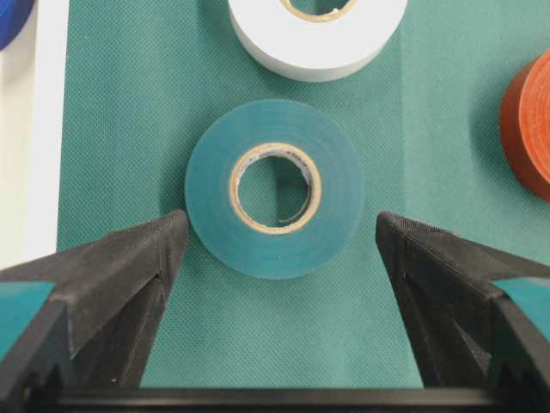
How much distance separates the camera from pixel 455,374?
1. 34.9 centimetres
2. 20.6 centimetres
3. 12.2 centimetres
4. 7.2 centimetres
3
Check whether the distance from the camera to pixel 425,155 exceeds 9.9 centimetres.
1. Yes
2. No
1
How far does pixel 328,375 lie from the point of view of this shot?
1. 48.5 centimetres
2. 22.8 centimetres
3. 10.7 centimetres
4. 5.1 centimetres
2
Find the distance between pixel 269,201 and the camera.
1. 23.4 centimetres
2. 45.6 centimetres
1
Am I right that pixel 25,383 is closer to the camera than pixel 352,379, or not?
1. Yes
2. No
1
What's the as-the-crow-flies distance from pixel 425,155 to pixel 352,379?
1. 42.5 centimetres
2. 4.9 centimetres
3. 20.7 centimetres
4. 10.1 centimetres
4
